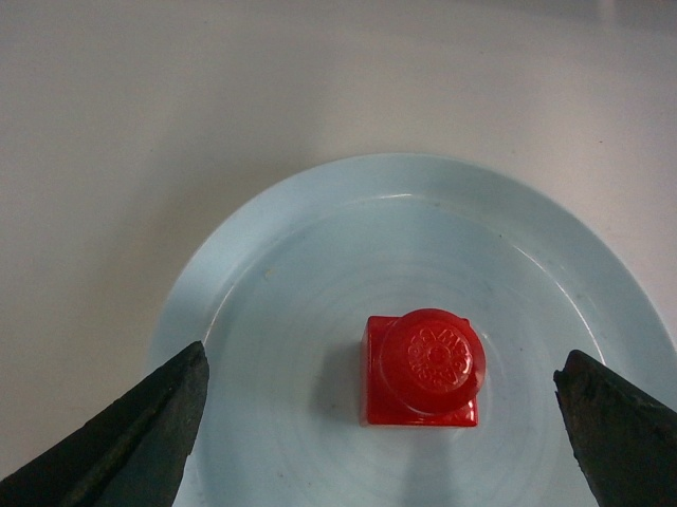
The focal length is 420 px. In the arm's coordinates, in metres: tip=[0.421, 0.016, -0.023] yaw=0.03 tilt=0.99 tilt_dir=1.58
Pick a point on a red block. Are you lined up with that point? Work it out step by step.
Red block: at (423, 368)
Spot straight below the gripper: (379, 363)
Error right in the image ≈ 0.011 m
Error up in the image ≈ -0.001 m
Image right, in the arm's axes = (cos(yaw), sin(yaw)) = (cos(0.03), sin(0.03)) = (1.000, 0.030)
Image up, in the arm's axes = (-sin(yaw), cos(yaw)) = (-0.030, 1.000)
Move = error right * image right + error up * image up = 0.011 * (1.000, 0.030) + (-0.001) * (-0.030, 1.000) = (0.011, -0.001) m
Target = tip + move = (0.421, 0.016) + (0.011, -0.001) = (0.432, 0.015) m
Distance to move = sqrt(0.011^2 + (-0.001)^2) = 0.011 m
Lined up (within 0.02 m)? 0.011 < 0.02, so yes
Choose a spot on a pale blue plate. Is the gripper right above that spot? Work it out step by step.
Pale blue plate: at (266, 275)
Spot straight below the gripper: (379, 363)
Error right in the image ≈ -0.040 m
Error up in the image ≈ 0.044 m
Image right, in the arm's axes = (cos(yaw), sin(yaw)) = (cos(0.03), sin(0.03)) = (1.000, 0.030)
Image up, in the arm's axes = (-sin(yaw), cos(yaw)) = (-0.030, 1.000)
Move = error right * image right + error up * image up = -0.040 * (1.000, 0.030) + 0.044 * (-0.030, 1.000) = (-0.041, 0.043) m
Target = tip + move = (0.421, 0.016) + (-0.041, 0.043) = (0.380, 0.059) m
Distance to move = sqrt((-0.041)^2 + 0.043^2) = 0.059 m
Lined up (within 0.02 m)? 0.059 >= 0.02, so no
